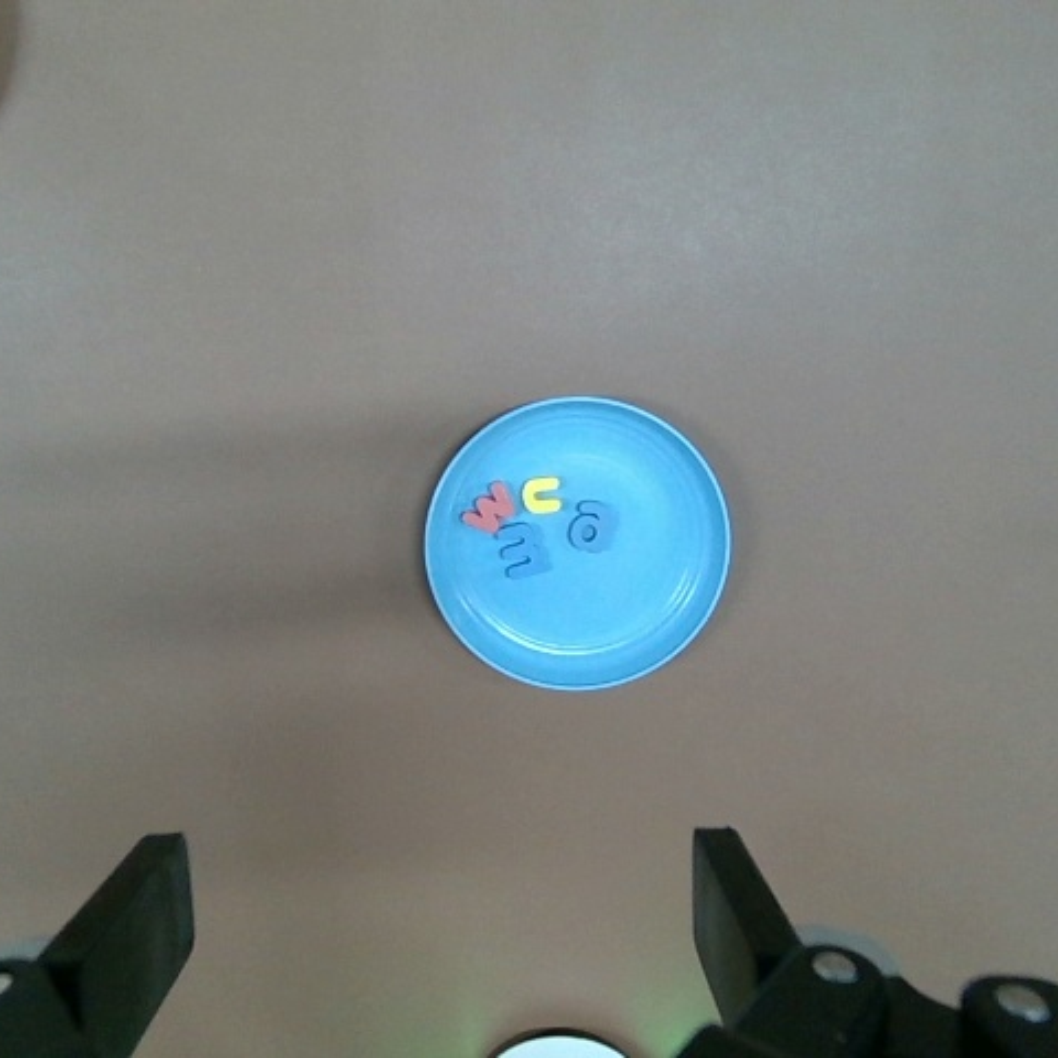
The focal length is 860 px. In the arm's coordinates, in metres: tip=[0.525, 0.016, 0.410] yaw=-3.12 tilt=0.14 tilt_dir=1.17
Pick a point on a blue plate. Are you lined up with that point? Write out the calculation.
Blue plate: pixel (576, 516)
Going straight down, the gripper lands at: (514, 470)
Gap right in the picture ~ 0.040 m
Gap up in the picture ~ -0.032 m
Picture right, in the arm's axes = (cos(yaw), sin(yaw)) = (cos(-3.12), sin(-3.12)) = (-1.000, -0.022)
Picture up, in the arm's axes = (-sin(yaw), cos(yaw)) = (0.022, -1.000)
Move = gap right * picture right + gap up * picture up = 0.040 * (-1.000, -0.022) + (-0.032) * (0.022, -1.000) = (-0.041, 0.031) m
Target = tip + move = (0.525, 0.016) + (-0.041, 0.031) = (0.484, 0.047) m
Length of the move = sqrt((-0.041)**2 + 0.031**2) = 0.051 m
Lined up (within 0.02 m)? 0.051 >= 0.02, so no
